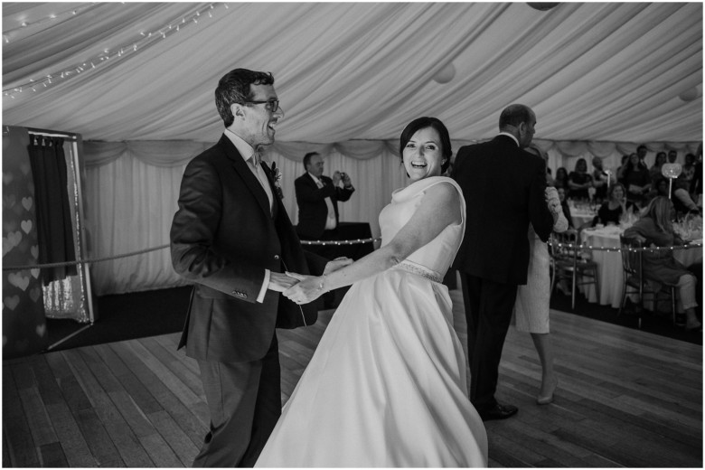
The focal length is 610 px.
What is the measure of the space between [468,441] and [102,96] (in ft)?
14.2

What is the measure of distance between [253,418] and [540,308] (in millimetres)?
2001

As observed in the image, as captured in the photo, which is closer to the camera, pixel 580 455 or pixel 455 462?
pixel 455 462

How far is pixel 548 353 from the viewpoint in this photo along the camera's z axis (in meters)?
3.53

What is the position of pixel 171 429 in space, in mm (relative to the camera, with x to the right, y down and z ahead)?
(-987, 1061, 3326)

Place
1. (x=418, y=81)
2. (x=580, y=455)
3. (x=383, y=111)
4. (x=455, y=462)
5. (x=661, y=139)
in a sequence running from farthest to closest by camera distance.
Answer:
(x=661, y=139) > (x=383, y=111) > (x=418, y=81) > (x=580, y=455) > (x=455, y=462)

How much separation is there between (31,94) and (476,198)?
3.23 meters

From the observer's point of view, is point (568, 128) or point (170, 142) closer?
point (170, 142)

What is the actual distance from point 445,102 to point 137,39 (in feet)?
14.2

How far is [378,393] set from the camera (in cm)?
189

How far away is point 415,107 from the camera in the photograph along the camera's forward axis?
24.2ft

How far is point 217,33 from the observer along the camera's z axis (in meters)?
4.14

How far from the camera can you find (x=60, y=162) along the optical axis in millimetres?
5809

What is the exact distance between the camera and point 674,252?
5742 millimetres

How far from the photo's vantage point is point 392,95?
6688mm

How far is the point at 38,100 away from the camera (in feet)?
15.3

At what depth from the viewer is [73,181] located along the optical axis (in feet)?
19.8

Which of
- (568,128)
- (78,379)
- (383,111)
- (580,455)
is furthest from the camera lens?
(568,128)

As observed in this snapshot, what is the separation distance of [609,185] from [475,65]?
4.00 metres

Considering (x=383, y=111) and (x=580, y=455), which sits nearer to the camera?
(x=580, y=455)

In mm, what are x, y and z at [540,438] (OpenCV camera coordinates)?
(954, 1037, 3107)

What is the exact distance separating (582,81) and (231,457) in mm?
6420

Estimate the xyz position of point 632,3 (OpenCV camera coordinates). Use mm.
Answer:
(2283, -1892, 4984)
